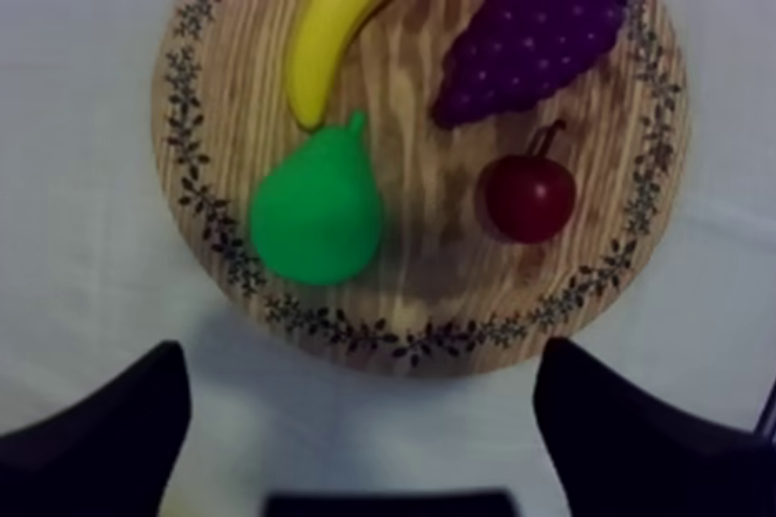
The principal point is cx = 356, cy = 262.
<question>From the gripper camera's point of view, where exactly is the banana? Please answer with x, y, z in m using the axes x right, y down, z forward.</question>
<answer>(-0.024, -0.095, 0.272)</answer>
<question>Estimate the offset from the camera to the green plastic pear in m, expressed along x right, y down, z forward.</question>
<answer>(-0.019, -0.027, 0.258)</answer>
